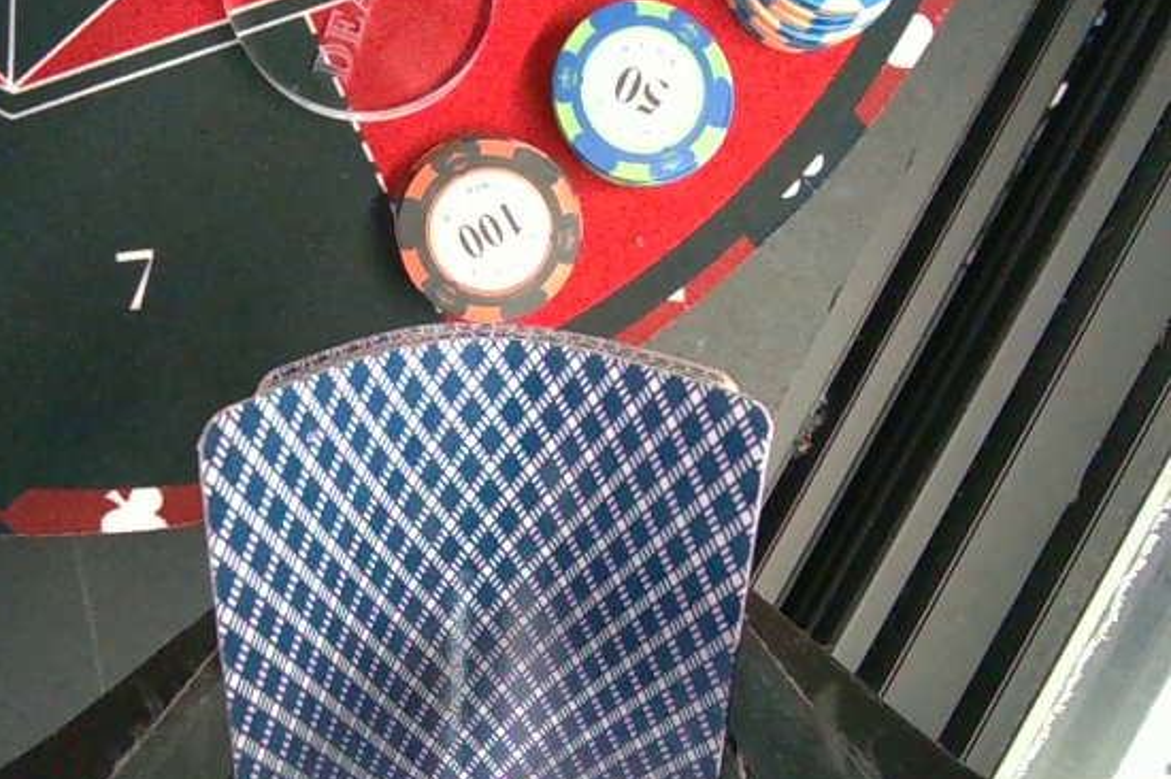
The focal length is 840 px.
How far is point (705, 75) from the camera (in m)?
0.18
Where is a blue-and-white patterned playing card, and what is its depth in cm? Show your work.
Pixel: (482, 528)
Edges: (213, 584), (748, 584)
Size in pixels = 748 - 213 = 535 px
Actual size: about 4.9 cm
Depth = focal length * actual size / size in pixels = 840 * 4.9 / 535 = 7.7 cm
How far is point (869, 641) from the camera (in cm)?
21.3
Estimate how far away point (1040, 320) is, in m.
0.21
